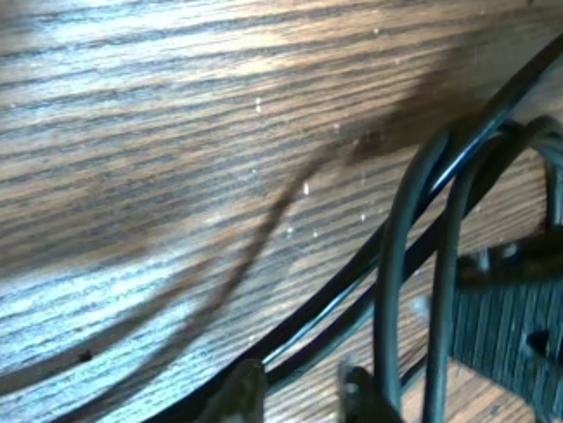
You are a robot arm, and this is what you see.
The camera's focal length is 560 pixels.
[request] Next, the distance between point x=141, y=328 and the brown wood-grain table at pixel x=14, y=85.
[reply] 2.1 inches
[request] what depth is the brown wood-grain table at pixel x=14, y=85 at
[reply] 3.4 inches
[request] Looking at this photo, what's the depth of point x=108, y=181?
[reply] 4.0 inches
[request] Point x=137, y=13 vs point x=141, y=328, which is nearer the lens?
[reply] point x=137, y=13
